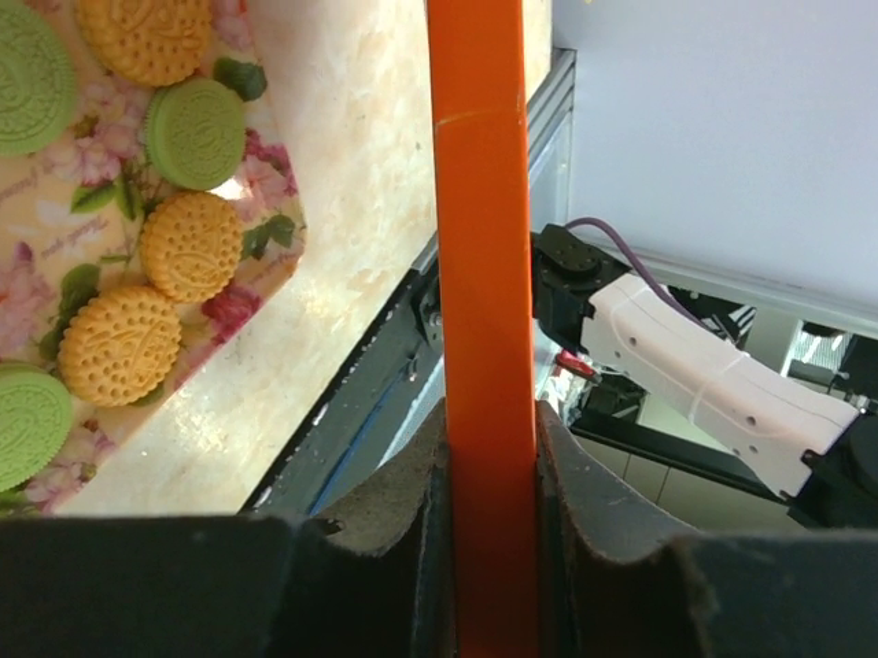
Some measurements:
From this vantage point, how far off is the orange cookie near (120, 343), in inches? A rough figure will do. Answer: about 9 in
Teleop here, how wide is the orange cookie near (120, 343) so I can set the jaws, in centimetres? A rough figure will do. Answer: about 5 cm
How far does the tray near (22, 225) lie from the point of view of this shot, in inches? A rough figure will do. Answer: about 7 in
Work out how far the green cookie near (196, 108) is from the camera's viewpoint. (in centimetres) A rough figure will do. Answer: about 23 cm
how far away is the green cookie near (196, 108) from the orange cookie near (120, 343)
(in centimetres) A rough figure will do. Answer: about 10 cm
